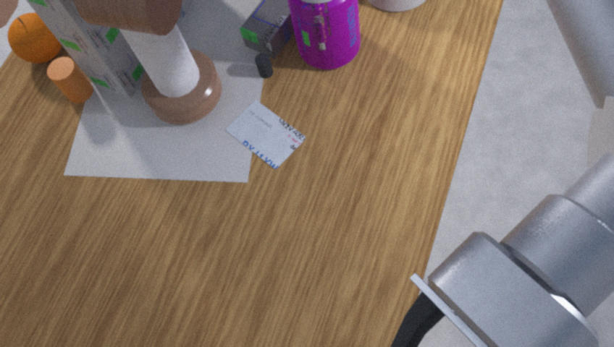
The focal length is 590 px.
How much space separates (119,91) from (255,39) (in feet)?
0.610

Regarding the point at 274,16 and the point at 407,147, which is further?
the point at 274,16

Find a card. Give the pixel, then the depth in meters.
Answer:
(266,134), 0.705 meters

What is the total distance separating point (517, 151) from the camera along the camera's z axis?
1615 mm

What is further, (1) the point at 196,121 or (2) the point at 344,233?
(1) the point at 196,121

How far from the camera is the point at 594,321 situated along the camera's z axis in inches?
55.27

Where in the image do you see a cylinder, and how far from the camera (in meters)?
(70, 79), 0.720 meters

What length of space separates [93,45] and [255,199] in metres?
0.250

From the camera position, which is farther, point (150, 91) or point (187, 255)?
point (150, 91)

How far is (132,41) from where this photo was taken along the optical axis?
0.612m

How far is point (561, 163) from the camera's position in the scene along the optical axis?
1584 millimetres

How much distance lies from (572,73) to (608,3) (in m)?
1.448

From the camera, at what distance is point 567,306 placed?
0.339m

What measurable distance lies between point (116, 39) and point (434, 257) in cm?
106.3

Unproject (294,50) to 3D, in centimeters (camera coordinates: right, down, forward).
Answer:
(-1.6, -15.8, 75.4)

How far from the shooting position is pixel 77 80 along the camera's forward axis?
0.730 metres

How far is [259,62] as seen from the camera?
2.351 ft

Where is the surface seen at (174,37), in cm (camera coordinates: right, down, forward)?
(-14.2, -14.6, 63.2)

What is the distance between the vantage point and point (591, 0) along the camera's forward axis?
1.257ft
